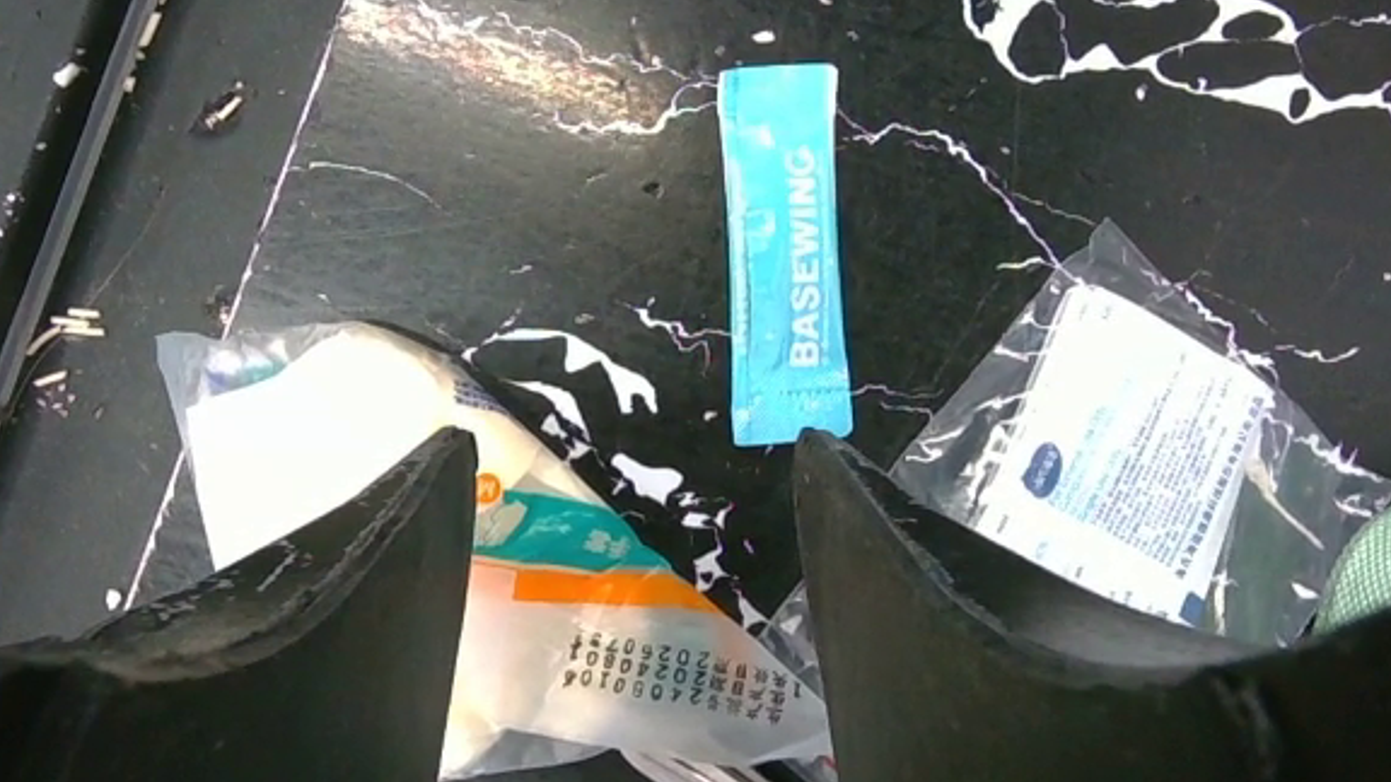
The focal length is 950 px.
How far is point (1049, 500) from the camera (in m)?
0.191
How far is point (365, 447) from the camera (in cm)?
17.0
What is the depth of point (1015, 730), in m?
0.062
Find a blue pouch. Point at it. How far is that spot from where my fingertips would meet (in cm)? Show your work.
Where the fingertips would meet: at (638, 457), depth ≈ 14.9 cm
Blue pouch: at (776, 107), depth ≈ 19.2 cm
Ahead = object depth - fingertip depth = 19.2 - 14.9 = 4.3 cm
Right of the fingertips ≈ 2.7 cm
Down from the fingertips ≈ -6.5 cm
Straight-line distance = sqrt(ahead^2 + right^2 + down^2) = sqrt(4.3^2 + 2.7^2 + (-6.5)^2) = 8.2 cm
